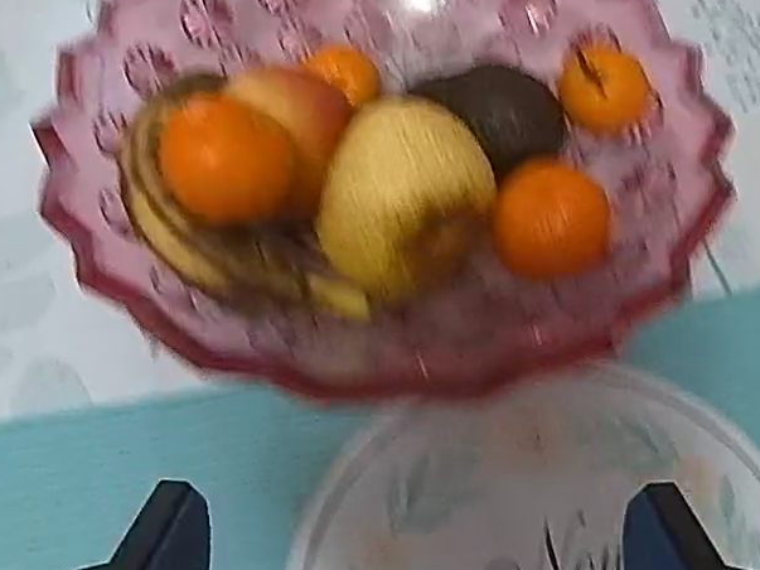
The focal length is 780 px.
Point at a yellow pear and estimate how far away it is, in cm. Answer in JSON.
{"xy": [407, 199], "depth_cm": 26.3}
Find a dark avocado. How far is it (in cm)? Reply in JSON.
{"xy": [512, 114], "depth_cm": 30.5}
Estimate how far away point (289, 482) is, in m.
0.277
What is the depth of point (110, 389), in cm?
29.2
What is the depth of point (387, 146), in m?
0.266
